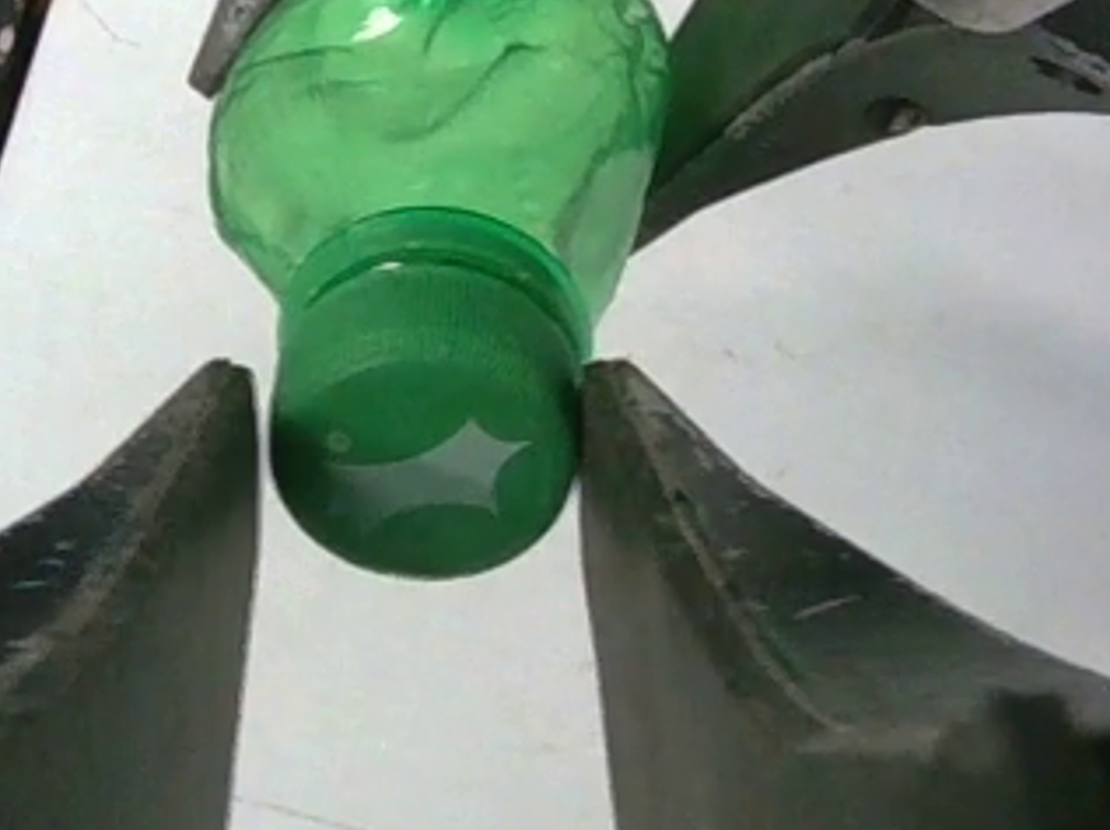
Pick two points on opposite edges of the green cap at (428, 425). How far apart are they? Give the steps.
Actual size ≈ 3.1 cm
Opposite edges: (428, 243), (428, 576)
Size in the image = 576 − 243 = 333 px
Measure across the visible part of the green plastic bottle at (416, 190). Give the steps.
Actual size ≈ 5.3 cm
Opposite edges: (212, 138), (629, 245)
Size in the image = √((629 − 212)² + (245 − 138)²) = 431 px
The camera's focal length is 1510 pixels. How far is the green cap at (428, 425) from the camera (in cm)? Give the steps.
Depth = focal length × actual size ÷ size in the image = 1510 × 3.1 ÷ 333 = 14.1 cm
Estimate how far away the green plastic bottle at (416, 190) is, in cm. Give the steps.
Depth = focal length × actual size ÷ size in the image = 1510 × 5.3 ÷ 431 = 18.6 cm
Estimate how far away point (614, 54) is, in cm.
19.0
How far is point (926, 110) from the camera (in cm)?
17.8
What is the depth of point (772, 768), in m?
0.06
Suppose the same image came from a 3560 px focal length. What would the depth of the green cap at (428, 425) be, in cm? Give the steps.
Depth = focal length × actual size ÷ size in the image = 3560 × 3.1 ÷ 333 = 33.1 cm
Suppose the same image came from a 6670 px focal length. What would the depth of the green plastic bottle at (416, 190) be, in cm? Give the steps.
Depth = focal length × actual size ÷ size in the image = 6670 × 5.3 ÷ 431 = 82.0 cm
